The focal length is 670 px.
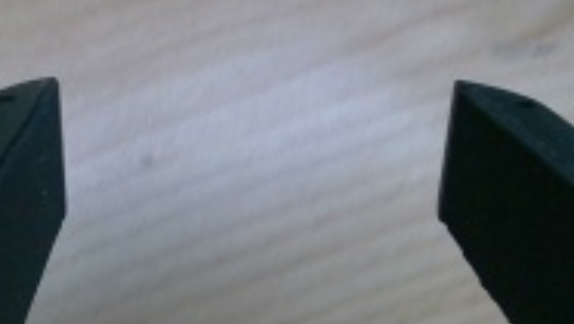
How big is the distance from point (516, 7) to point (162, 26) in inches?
4.18

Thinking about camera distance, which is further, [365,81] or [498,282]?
[365,81]

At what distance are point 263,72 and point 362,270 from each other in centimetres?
5.6

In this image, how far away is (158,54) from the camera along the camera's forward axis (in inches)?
6.79

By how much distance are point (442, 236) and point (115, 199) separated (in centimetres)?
8.0

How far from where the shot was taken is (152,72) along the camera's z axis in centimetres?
17.0

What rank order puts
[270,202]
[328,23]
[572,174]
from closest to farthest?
[572,174]
[270,202]
[328,23]

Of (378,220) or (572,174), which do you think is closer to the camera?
(572,174)

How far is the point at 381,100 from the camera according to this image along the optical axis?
18.3 centimetres

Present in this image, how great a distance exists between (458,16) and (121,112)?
102 mm

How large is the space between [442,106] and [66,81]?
0.329 feet

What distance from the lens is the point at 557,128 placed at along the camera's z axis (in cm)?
9.2

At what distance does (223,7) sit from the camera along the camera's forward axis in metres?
0.182

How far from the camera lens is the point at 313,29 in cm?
18.6

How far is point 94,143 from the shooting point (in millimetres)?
160

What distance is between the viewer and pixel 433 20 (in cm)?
19.7

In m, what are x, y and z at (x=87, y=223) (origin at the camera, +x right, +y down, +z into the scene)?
(-0.046, 0.014, 0.153)

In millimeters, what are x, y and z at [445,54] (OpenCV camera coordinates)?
(44, -31, 194)

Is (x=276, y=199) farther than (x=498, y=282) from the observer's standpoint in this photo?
Yes

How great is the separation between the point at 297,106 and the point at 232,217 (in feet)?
0.116

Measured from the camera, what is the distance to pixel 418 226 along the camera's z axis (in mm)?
173

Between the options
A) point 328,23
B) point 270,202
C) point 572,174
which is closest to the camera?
point 572,174

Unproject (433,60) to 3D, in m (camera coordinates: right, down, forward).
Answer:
(0.040, -0.029, 0.192)
